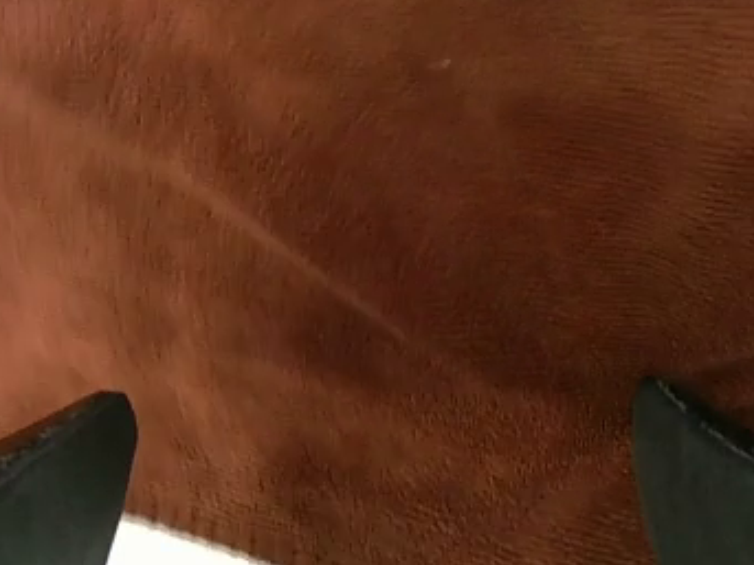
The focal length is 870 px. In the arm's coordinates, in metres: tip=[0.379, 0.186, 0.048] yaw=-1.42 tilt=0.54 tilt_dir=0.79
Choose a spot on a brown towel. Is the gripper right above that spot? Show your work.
Brown towel: at (359, 122)
Spot straight below the gripper: (383, 402)
Offset right in the image ≈ -0.005 m
Offset up in the image ≈ 0.047 m
Image right, in the arm's axes = (cos(yaw), sin(yaw)) = (cos(-1.42), sin(-1.42)) = (0.150, -0.989)
Image up, in the arm's axes = (-sin(yaw), cos(yaw)) = (0.989, 0.150)
Move = offset right * image right + offset up * image up = -0.005 * (0.150, -0.989) + 0.047 * (0.989, 0.150) = (0.046, 0.012) m
Goal = tip + move = (0.379, 0.186) + (0.046, 0.012) = (0.425, 0.198) m
Distance to move = sqrt(0.046^2 + 0.012^2) = 0.048 m
Lined up (within 0.02 m)? 0.048 >= 0.02, so no
